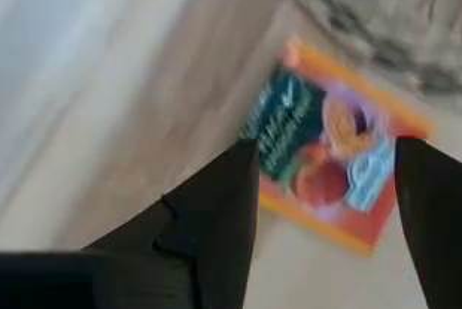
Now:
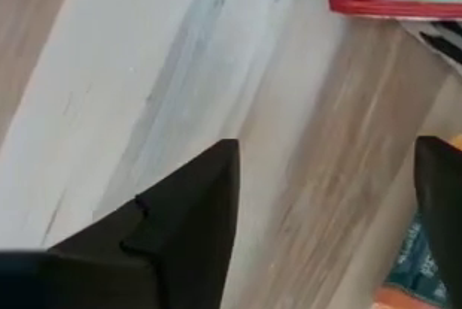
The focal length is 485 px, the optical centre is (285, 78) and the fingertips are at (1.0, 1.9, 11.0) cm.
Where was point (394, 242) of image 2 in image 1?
[240, 120]
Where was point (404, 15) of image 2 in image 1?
out of view
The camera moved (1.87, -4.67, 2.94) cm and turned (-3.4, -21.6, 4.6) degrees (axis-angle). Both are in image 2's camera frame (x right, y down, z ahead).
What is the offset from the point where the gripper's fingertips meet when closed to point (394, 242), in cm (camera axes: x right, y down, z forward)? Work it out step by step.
Match in image 1: (240, 120)
Lens distortion: small
With the camera's turn undone = (240, 120) rotated by (3.4, 21.6, -4.6) degrees = (429, 88)
Shift in y = 88 - 242 = -154 px
Pixels from centre = 88 - 78 = 10 px
Depth = (focal length * move down - pixels from centre * move ahead) / shift = (485 * (-4.67) - 10 * 2.94) / (-154) = (-2264.95 - 29.4) / (-154) = -2294.35 / (-154) = 14.9 cm
Right of the camera = (x - centre x) * depth / focal length = (394 - 285) * 14.9 / 485 = 3.3 cm
Down from the camera = (y - centre y) * depth / focal length = (242 - 78) * 14.9 / 485 = 5.0 cm
From the fingertips = (right, down, depth) - fingertips = (3.3, 5.0, 14.9) - (1.0, 1.9, 11.0) = (2.3, 3.1, 3.9) cm
Between the fingers? no
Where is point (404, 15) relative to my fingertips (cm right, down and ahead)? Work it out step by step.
Match in image 1: out of view, so can't triangulate
Depth by eye: about 14.1 cm
Right of the camera = (x - centre x) * depth / focal length = (404 - 285) * 14.1 / 485 = 3.5 cm
Down from the camera = (y - centre y) * depth / focal length = (15 - 78) * 14.1 / 485 = -1.8 cm
From the fingertips = (right, down, depth) - fingertips = (3.5, -1.8, 14.1) - (1.0, 1.9, 11.0) = (2.5, -3.7, 3.1) cm
Between the fingers? no
